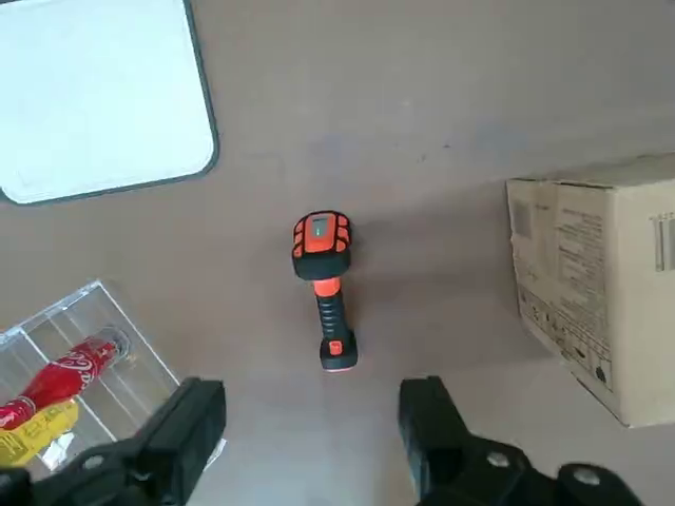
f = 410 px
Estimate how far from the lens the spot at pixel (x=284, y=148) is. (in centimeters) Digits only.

52.7

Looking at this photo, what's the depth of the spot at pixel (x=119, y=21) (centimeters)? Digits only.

50.2

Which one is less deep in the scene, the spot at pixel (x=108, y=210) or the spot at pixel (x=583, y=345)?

spot at pixel (x=583, y=345)

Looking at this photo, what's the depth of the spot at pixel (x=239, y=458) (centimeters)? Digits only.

63.8

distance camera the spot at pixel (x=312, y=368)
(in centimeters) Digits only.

59.6

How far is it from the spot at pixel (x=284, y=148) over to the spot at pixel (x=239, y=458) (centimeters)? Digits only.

47.9

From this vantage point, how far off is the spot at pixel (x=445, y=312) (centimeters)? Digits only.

56.5

